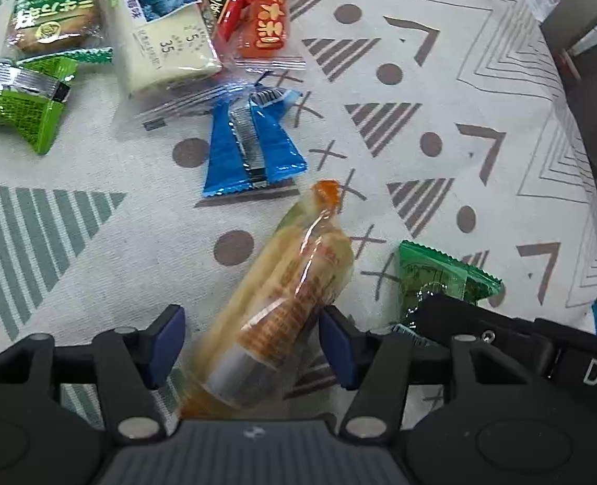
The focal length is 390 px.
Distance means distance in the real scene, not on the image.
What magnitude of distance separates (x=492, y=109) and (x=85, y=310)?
260mm

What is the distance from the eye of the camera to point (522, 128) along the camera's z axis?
0.229 meters

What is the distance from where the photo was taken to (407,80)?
210 mm

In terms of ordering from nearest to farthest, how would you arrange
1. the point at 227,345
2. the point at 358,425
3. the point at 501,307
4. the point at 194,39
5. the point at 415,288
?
the point at 358,425 < the point at 227,345 < the point at 194,39 < the point at 415,288 < the point at 501,307

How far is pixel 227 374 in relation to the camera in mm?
121

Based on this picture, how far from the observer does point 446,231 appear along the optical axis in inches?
7.79

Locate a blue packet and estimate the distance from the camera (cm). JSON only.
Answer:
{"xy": [252, 144], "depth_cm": 15.1}

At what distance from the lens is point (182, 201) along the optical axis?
159 mm

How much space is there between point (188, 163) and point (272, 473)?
0.139 m

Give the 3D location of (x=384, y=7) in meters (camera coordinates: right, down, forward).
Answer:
(0.061, -0.153, 0.219)

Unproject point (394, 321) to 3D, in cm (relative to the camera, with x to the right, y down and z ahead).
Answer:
(4.6, 3.8, 18.1)

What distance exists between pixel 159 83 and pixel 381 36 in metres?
0.143

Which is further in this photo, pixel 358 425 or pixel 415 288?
pixel 415 288

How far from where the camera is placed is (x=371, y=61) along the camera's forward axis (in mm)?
205

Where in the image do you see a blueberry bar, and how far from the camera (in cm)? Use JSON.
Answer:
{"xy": [163, 8], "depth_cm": 14.0}

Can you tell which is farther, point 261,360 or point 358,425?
point 261,360

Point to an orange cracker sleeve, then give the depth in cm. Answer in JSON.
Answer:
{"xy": [294, 290], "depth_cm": 13.1}

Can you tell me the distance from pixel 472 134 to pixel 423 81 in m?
0.045

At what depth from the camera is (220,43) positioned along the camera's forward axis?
6.27 inches

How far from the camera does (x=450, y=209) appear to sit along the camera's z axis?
0.661 ft
